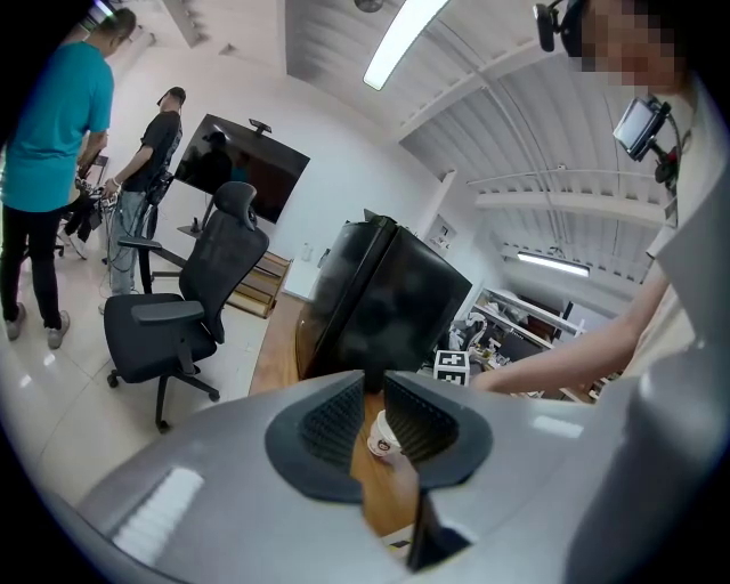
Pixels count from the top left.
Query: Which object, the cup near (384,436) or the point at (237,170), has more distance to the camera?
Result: point at (237,170)
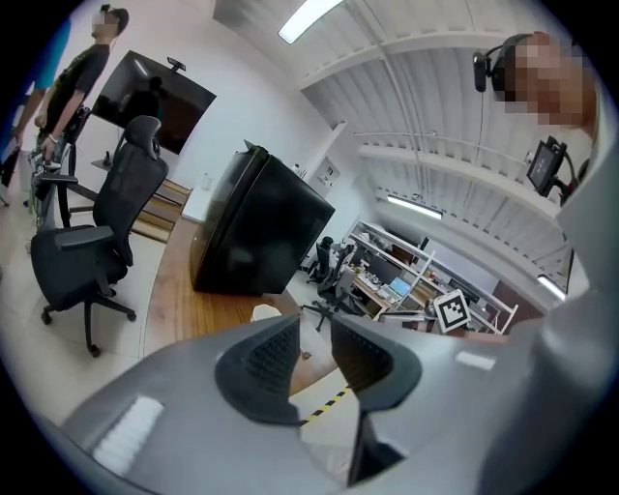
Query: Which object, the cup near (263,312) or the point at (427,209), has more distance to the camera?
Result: point at (427,209)
